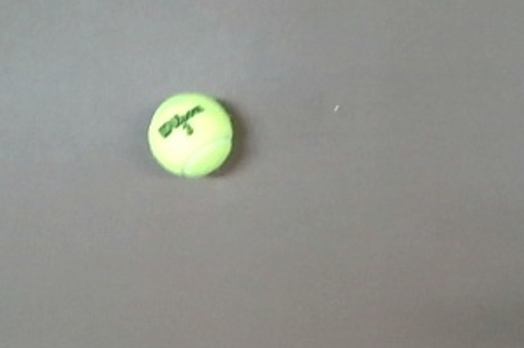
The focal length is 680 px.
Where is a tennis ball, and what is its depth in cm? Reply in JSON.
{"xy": [190, 127], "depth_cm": 54.3}
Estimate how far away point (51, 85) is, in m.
0.61
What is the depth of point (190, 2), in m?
0.59
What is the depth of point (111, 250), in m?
0.63
